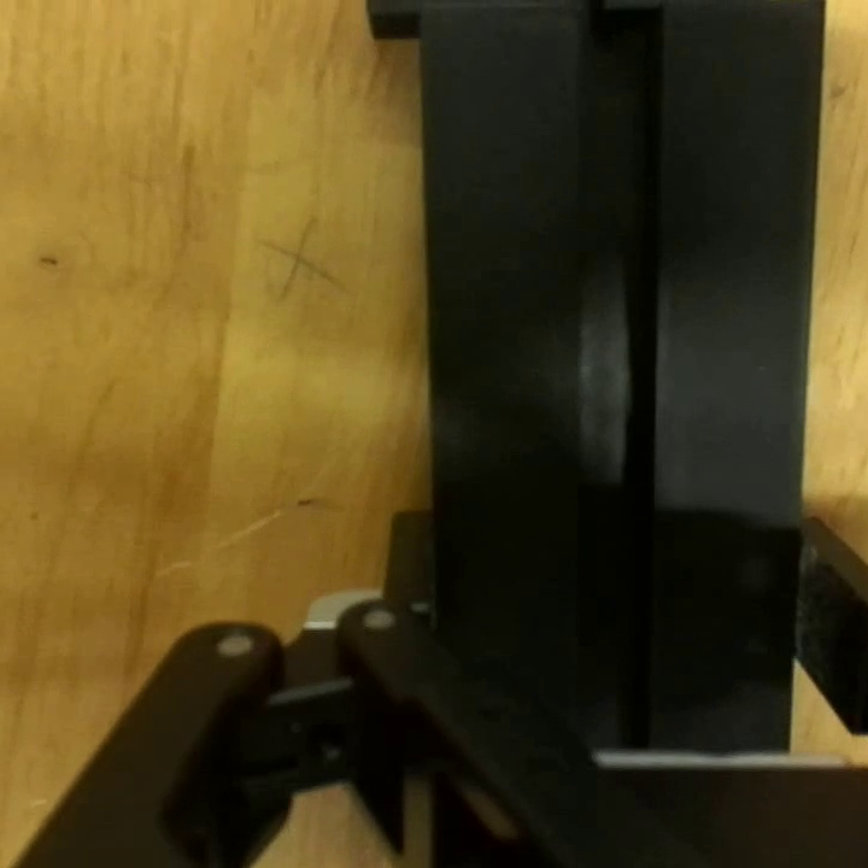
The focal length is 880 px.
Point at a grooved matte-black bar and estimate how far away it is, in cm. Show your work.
Location: (739, 44)
Edge pixels: (656, 373), (804, 375)
Apparent size = sqrt((804 - 656)^2 + (375 - 373)^2) = 148 px
Actual size: about 2.4 cm
Distance = focal length * actual size / apparent size = 880 * 2.4 / 148 = 14.3 cm
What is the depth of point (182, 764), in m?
0.089
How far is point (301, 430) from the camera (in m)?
0.165
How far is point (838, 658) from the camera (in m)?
0.140
